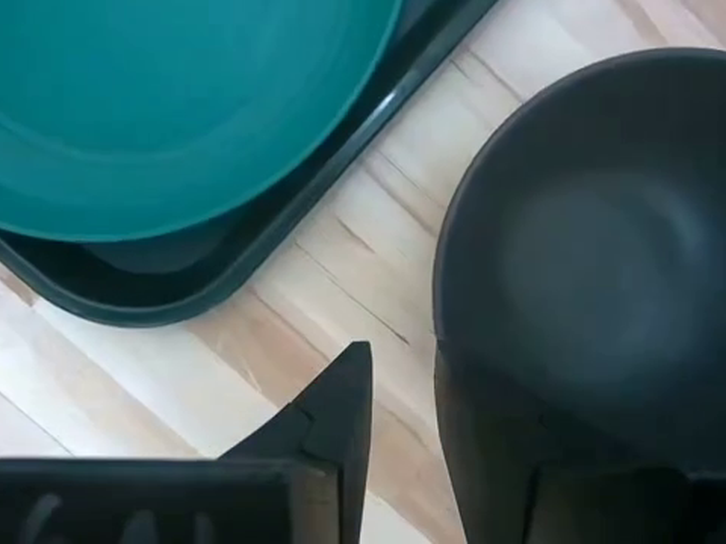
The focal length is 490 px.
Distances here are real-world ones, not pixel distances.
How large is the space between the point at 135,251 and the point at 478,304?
0.523ft

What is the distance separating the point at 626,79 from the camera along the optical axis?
17.2 centimetres

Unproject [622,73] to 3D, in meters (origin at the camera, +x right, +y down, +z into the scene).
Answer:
(0.088, -0.068, 0.169)

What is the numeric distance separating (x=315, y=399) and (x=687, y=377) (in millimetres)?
210

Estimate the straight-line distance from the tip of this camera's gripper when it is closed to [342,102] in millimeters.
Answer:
124

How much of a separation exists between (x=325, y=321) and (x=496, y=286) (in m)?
0.080

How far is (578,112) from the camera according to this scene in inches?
7.12

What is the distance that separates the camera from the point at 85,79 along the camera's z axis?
22.7 cm

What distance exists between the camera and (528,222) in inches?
8.59

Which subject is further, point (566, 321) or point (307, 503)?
point (566, 321)

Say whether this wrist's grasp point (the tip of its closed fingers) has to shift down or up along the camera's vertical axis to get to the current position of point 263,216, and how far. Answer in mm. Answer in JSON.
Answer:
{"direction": "up", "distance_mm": 43}

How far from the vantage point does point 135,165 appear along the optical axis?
0.221 metres

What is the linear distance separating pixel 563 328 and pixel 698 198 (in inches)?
3.09

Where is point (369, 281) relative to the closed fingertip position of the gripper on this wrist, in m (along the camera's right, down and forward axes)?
(-0.006, -0.014, 0.124)

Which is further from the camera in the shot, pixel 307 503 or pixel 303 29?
pixel 303 29

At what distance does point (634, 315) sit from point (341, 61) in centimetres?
17.3

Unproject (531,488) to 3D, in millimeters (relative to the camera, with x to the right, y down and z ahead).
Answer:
(21, 27, 61)

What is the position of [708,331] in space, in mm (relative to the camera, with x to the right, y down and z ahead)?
(153, 26, 219)

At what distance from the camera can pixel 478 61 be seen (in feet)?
0.735

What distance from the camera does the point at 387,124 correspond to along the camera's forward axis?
225 millimetres

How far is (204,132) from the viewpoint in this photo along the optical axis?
0.226 meters

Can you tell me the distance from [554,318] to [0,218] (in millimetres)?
237

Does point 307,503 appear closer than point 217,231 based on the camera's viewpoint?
Yes

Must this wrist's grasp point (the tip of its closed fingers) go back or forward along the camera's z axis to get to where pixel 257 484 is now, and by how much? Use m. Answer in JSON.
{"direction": "back", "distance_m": 0.073}

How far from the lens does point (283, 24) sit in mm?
221
